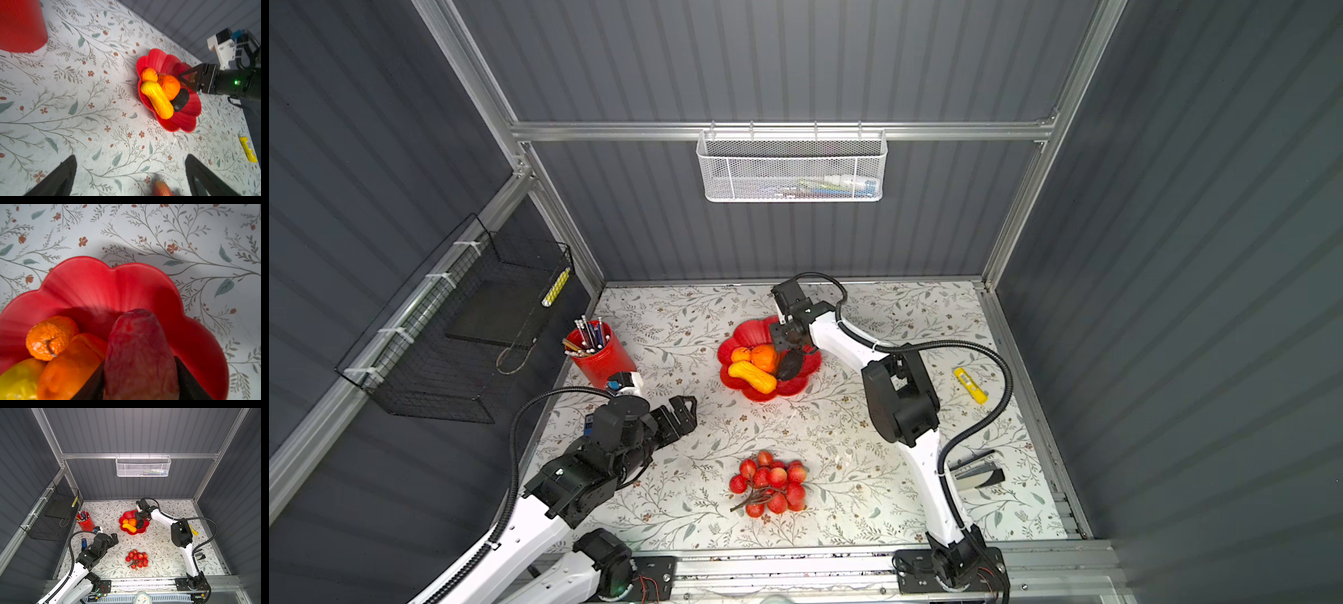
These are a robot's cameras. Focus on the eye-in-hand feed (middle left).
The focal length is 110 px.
Operator: Lateral offset, tool tip to the red scalloped fruit bowl near (101, 285)? Round it.
Robot: It comes to 5 cm to the left.
Operator: Would a 10 cm advance of the TCP along its approach vector fall short of the red scalloped fruit bowl near (101, 285)? True or false?
Robot: False.
